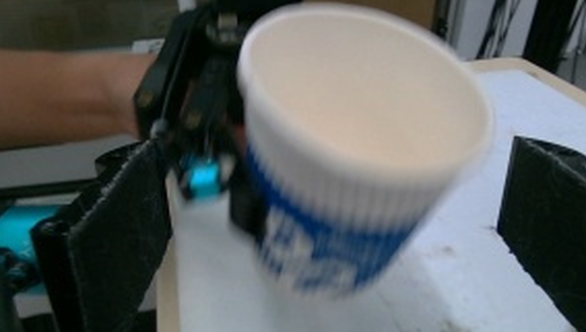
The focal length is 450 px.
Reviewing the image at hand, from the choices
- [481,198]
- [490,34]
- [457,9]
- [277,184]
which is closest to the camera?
[277,184]

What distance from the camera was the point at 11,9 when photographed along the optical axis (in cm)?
214.7

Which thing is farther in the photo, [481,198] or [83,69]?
[481,198]

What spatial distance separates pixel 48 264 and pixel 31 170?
77.16 inches

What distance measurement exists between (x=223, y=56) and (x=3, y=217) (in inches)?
5.04

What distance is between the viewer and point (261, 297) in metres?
0.313

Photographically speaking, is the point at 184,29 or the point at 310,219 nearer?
the point at 310,219

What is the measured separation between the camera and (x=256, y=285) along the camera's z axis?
1.059 ft

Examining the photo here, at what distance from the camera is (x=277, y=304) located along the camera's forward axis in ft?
1.011

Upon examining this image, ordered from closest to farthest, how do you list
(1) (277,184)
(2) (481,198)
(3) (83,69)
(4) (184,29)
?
(1) (277,184)
(4) (184,29)
(3) (83,69)
(2) (481,198)

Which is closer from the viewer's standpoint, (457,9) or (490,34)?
(490,34)

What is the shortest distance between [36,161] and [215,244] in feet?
5.723

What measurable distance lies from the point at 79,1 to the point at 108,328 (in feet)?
8.323

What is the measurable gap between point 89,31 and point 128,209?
256.5 cm

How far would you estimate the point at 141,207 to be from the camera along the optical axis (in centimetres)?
9.2

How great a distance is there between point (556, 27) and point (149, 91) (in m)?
1.471

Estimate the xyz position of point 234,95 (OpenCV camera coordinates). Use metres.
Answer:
(-0.024, -0.028, 0.182)

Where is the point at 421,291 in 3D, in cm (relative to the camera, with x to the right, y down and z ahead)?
(9.2, 8.9, 31.2)

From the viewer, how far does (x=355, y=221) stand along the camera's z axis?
0.123 metres

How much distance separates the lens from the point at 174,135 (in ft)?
0.532

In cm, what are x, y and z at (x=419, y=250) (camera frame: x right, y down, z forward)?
(10.0, 6.7, 34.8)

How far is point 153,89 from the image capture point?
0.558 feet

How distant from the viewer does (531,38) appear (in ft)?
4.572
